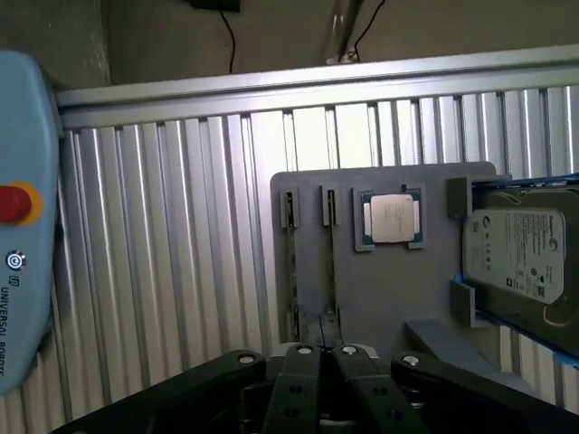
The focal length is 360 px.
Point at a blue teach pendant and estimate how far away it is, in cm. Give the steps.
Location: (23, 225)
Edges: (31, 58), (31, 363)
Apparent size = 363 - 58 = 305 px
Real size ~ 26.6 cm
Depth = focal length * real size / apparent size = 360 * 26.6 / 305 = 31.4 cm
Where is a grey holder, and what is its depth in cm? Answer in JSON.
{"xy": [399, 299], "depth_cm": 33.1}
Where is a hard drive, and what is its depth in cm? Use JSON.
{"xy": [521, 252], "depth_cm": 24.2}
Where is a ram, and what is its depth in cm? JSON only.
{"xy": [331, 262], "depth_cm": 33.0}
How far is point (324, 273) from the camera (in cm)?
33.0
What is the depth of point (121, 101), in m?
0.34
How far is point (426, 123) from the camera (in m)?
0.33
